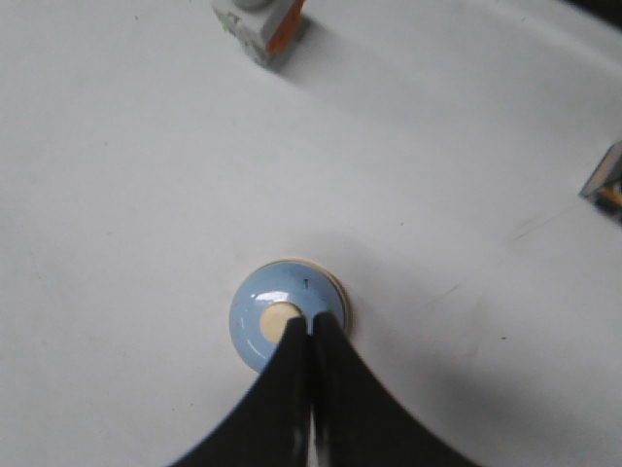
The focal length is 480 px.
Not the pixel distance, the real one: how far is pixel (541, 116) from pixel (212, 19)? ~0.197 metres.
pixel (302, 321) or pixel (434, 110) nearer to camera Pixel (302, 321).
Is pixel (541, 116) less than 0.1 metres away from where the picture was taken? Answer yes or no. No.
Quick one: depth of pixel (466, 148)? ~0.269 metres.
